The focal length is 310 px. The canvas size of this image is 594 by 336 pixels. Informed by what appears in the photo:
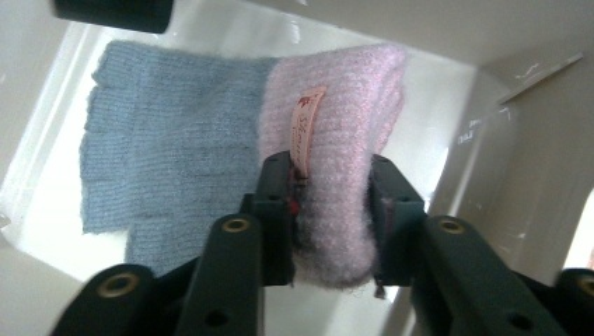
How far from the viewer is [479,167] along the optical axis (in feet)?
0.446

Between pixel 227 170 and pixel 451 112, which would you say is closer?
pixel 227 170

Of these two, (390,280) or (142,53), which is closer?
(390,280)

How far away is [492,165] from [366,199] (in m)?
0.084

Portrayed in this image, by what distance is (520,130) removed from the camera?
13.2cm

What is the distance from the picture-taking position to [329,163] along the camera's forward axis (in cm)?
8.8

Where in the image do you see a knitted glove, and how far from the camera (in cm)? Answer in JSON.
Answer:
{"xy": [212, 160], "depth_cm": 12.0}

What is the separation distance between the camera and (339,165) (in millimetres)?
87

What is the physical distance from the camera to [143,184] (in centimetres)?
13.0

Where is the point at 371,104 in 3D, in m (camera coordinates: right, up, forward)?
(0.022, 0.019, 0.088)

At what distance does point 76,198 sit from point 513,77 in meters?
0.229

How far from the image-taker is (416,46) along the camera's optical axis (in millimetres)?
145

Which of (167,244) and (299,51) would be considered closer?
(167,244)

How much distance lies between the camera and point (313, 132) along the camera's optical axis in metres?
0.092

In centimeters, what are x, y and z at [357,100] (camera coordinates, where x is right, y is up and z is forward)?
(1.8, 2.0, 8.8)

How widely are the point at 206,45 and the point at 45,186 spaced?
12.2cm

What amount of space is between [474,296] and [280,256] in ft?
0.138

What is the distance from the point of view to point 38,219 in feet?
0.560
